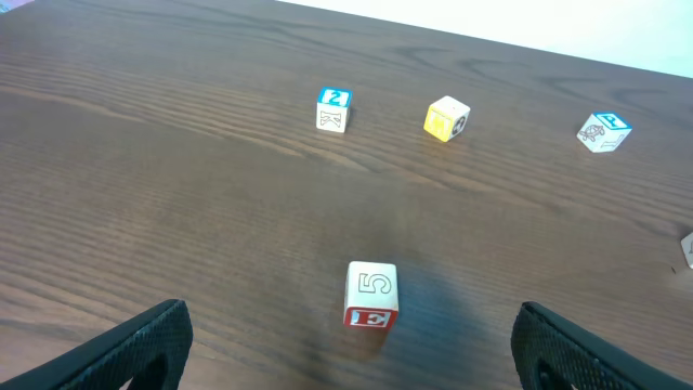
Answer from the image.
(1) From the viewpoint of someone standing in front of the camera but facing toward the lens, on which side, right or left, does the yellow block located at (439, 124) sit relative to the cube located at (604, 130)?
Solution: right
(2) If the cube located at (604, 130)'s image x-coordinate (increasing rightward) were mistakenly reported using the yellow block located at (439, 124)'s, would the value be too large or too small?
Solution: too small
